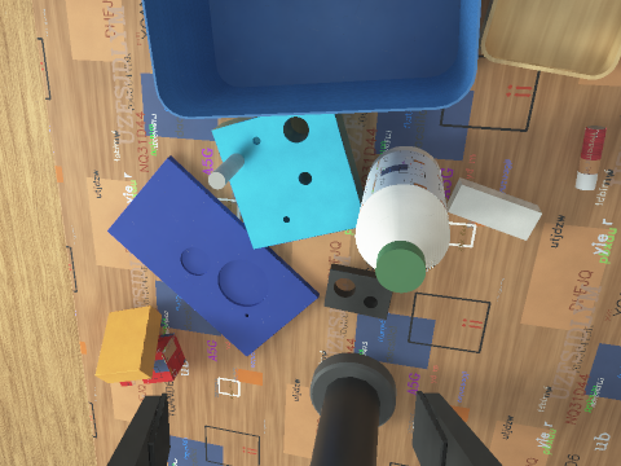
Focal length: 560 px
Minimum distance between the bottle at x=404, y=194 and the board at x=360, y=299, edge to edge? around 6.3 centimeters
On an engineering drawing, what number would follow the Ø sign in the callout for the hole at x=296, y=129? around 2.3 centimeters
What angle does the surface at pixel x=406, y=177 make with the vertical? around 0°
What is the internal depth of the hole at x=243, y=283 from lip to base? around 0.4 centimeters
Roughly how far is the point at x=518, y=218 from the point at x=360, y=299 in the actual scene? around 16.0 centimeters
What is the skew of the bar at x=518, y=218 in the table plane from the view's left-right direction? around 19°
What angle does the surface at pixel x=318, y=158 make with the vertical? around 90°
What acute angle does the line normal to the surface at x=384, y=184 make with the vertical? around 90°
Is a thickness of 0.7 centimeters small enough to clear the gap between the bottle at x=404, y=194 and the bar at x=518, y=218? yep
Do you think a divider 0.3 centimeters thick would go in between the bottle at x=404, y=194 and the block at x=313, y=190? yep
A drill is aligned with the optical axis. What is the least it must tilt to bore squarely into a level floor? around 25°
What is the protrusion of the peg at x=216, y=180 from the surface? around 5.7 centimeters
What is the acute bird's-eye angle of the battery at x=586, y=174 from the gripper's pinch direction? around 87°
